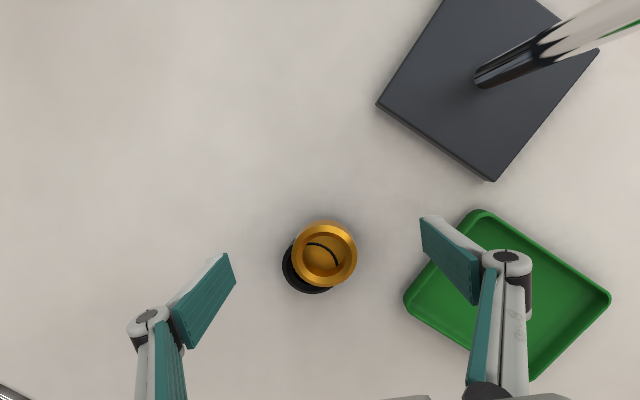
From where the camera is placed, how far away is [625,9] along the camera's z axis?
0.274 ft

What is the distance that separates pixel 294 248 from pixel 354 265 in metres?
0.045

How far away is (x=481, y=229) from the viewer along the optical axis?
20.1 centimetres

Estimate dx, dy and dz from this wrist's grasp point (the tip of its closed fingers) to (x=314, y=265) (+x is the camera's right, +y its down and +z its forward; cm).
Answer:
(-0.7, 1.5, 3.0)

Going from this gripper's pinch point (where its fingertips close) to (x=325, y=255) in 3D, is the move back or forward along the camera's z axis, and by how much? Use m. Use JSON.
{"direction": "forward", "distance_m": 0.029}

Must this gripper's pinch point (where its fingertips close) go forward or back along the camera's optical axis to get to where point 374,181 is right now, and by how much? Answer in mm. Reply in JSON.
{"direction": "forward", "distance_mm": 31}

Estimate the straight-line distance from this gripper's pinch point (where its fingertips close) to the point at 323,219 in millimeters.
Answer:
44

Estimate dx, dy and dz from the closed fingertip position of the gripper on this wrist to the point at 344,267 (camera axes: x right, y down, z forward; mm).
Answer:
(15, 13, 16)

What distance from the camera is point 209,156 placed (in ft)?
0.658

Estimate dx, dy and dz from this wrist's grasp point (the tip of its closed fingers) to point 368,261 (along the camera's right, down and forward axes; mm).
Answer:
(38, 15, 44)

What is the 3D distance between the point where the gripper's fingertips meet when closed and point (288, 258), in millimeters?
41

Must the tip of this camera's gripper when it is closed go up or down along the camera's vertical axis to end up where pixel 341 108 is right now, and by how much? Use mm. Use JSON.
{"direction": "up", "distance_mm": 104}

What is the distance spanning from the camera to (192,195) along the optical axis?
207 millimetres

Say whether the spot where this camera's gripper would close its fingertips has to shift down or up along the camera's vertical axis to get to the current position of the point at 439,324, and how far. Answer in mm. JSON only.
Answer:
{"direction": "down", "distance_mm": 68}

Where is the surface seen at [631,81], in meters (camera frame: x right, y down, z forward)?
(0.219, -0.083, 0.179)

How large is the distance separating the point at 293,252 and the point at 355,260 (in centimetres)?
4.5

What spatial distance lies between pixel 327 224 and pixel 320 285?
4.6cm

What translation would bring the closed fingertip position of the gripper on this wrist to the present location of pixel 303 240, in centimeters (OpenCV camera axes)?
(-1.4, -0.8, 1.1)

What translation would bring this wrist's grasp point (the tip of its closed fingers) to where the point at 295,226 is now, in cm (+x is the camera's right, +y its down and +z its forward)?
(-2.3, -1.5, 4.1)

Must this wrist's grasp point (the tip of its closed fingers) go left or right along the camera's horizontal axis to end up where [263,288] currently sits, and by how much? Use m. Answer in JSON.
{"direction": "left", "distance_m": 0.052}
